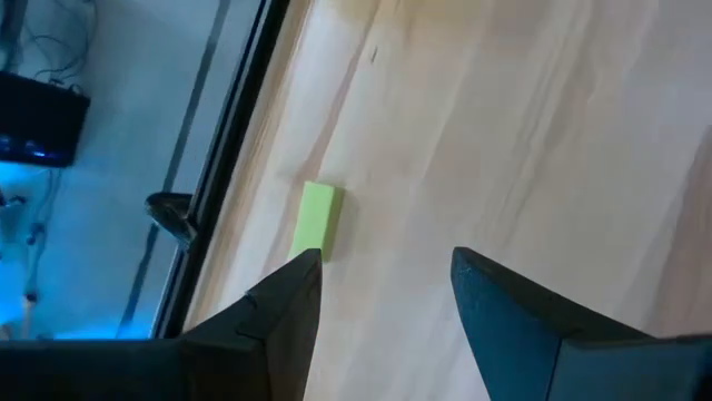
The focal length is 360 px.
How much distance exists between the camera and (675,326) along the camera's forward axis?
188 millimetres

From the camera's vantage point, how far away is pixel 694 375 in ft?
0.13

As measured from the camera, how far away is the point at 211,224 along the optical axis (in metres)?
0.36

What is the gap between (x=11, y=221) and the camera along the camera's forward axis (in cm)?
268.2

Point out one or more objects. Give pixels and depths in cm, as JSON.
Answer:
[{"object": "light green block", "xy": [317, 218], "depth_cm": 28.9}]

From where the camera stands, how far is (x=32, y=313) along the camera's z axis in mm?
2419

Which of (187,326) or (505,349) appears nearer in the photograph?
(505,349)

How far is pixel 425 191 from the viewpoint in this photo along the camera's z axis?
260mm

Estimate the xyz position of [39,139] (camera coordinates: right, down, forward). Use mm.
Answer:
(-1940, -388, 2166)

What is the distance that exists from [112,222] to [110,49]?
1068 millimetres

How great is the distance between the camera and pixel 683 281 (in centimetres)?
18.7

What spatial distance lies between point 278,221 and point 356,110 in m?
0.12

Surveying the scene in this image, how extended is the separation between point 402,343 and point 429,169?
127mm

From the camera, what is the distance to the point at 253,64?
329 millimetres

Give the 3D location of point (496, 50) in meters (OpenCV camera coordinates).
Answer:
(0.094, -0.104, 0.242)

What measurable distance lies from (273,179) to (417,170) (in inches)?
5.42

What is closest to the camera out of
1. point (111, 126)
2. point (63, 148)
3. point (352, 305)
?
point (352, 305)

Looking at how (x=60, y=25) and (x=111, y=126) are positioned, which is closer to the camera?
(x=111, y=126)
